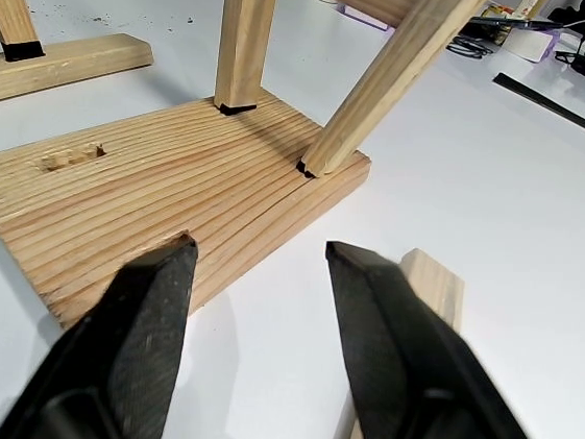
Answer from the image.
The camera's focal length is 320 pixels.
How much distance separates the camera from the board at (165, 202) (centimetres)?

~16.7 centimetres.

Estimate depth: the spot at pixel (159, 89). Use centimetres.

~28.3 centimetres.

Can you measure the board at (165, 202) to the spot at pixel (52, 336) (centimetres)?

~7.9 centimetres.

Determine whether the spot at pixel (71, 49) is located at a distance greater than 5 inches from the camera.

Yes.

